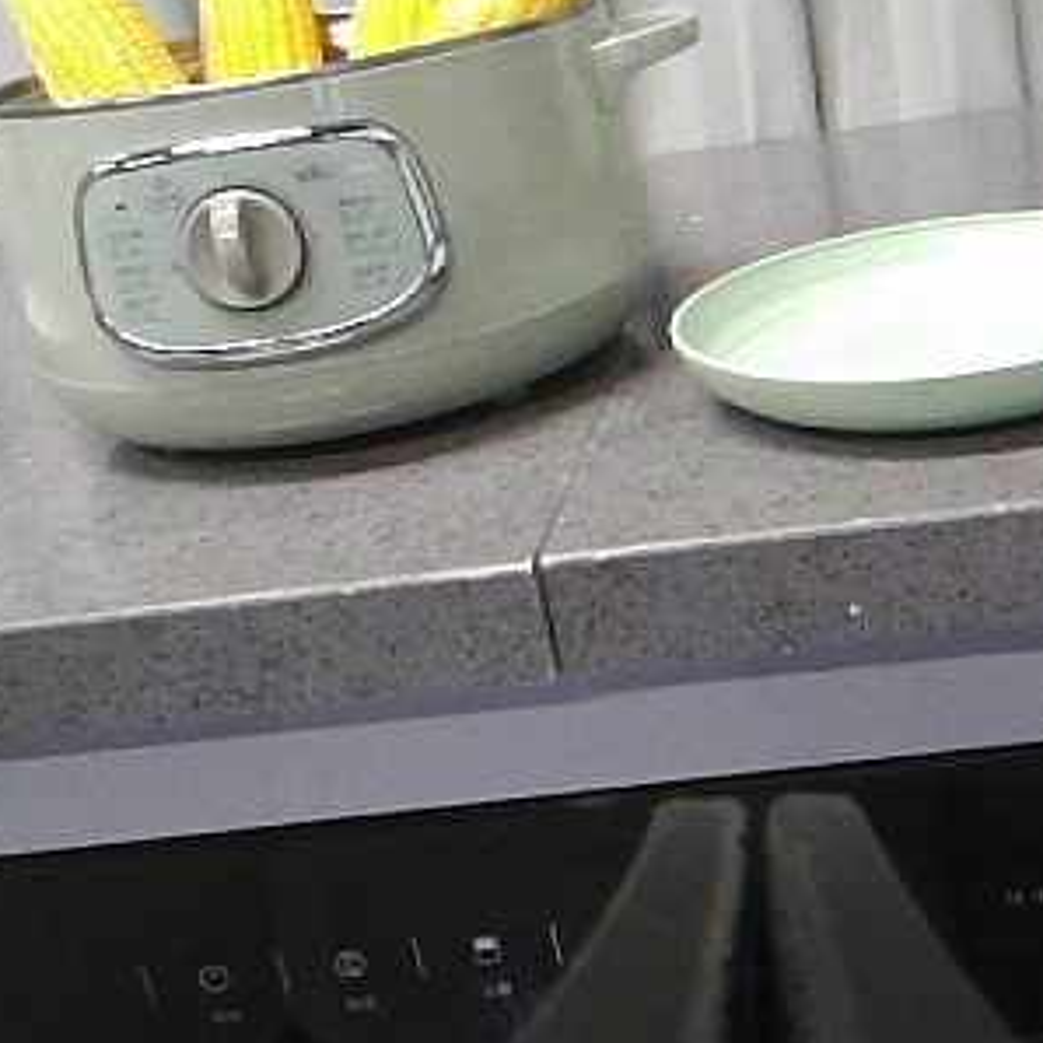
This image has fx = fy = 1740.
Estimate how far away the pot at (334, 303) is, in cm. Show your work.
Actual size: about 12.4 cm
Endpoints: (300, 72), (353, 432)
Size in the image = sqrt((353 - 300)^2 + (432 - 72)^2) = 364 px
Distance = focal length * actual size / size in the image = 1740 * 12.4 / 364 = 59.3 cm
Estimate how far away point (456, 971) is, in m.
0.59
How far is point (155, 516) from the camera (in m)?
0.60
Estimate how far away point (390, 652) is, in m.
0.53
